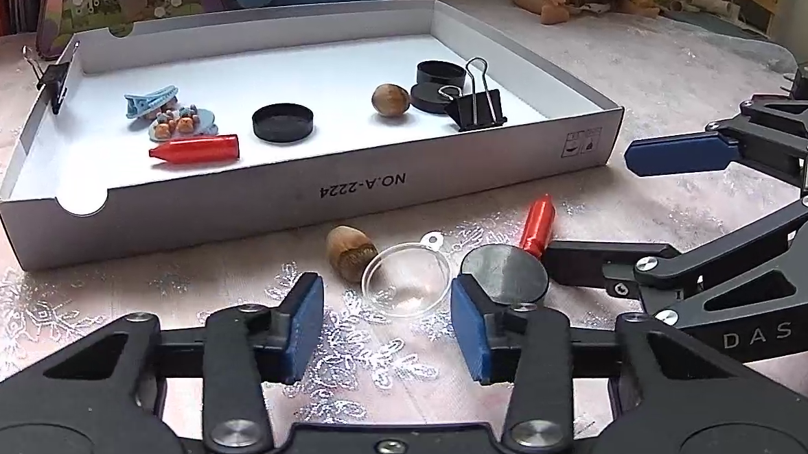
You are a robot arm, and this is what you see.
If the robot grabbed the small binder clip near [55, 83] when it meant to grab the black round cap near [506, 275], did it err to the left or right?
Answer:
left
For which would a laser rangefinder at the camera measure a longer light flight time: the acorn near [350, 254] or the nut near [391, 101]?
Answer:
the nut
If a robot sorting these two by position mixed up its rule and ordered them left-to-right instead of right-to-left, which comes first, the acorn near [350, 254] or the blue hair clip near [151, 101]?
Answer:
the blue hair clip
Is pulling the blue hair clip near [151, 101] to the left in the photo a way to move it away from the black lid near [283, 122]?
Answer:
yes
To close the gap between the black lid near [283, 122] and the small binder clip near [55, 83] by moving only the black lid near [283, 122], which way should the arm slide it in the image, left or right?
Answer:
left
